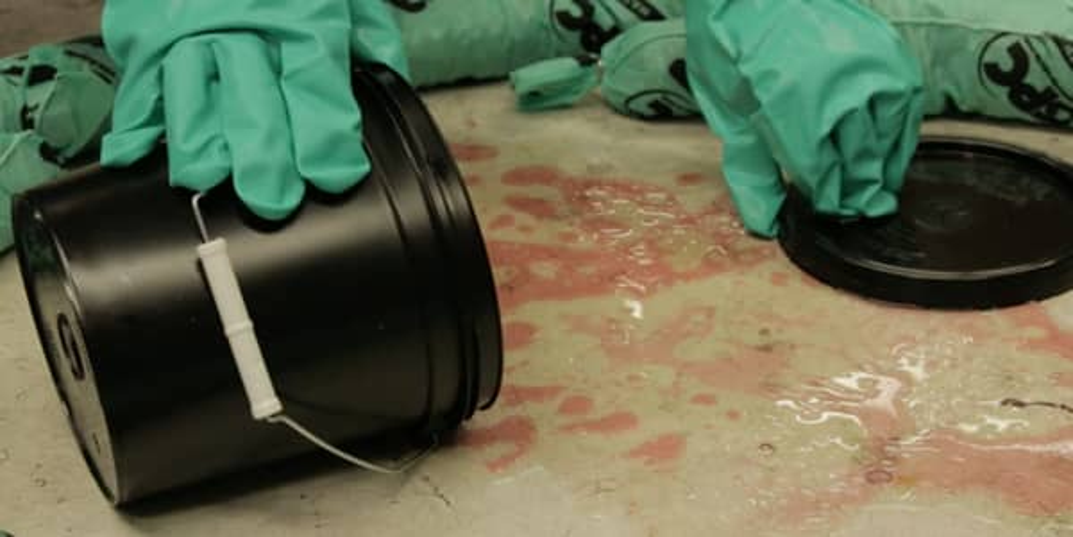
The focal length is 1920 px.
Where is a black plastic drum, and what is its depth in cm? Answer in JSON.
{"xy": [308, 301], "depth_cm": 92.0}
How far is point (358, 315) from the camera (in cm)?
92.7
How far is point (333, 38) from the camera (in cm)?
100.8
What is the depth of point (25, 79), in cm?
132.0
